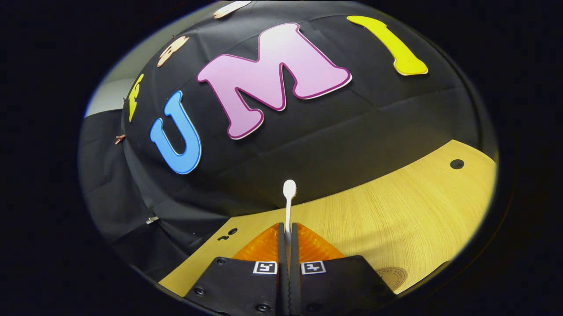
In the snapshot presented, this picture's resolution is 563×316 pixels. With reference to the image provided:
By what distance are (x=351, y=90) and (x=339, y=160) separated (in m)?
0.21

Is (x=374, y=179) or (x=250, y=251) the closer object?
(x=250, y=251)

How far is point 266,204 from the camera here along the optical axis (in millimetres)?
491

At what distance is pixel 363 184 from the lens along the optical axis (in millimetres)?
382

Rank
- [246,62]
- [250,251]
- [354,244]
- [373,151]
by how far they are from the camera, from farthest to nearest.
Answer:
[373,151] > [246,62] > [354,244] > [250,251]

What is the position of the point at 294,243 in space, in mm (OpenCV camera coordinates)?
(9, 71, 92)

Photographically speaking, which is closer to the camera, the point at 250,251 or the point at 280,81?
the point at 250,251

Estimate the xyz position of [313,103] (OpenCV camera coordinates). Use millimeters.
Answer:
(75, -161, 304)

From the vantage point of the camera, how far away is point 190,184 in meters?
0.51

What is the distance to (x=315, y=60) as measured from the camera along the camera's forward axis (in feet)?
0.81

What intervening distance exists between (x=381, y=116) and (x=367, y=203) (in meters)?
0.26

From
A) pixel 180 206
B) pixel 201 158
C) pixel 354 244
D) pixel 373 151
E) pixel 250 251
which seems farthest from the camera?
pixel 180 206

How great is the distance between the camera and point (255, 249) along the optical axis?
84 millimetres

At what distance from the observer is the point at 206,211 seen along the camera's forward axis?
1.904 feet

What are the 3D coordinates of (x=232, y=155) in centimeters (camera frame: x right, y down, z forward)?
(-14.8, -2.6, 40.6)

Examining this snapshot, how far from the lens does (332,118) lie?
0.31 meters

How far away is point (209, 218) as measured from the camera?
592mm

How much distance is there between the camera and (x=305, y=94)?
0.30 meters

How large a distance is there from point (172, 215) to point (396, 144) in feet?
3.64

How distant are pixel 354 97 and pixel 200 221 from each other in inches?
34.24

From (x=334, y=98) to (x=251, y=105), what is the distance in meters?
0.21

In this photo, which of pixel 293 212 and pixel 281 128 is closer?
pixel 281 128

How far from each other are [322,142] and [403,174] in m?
0.27
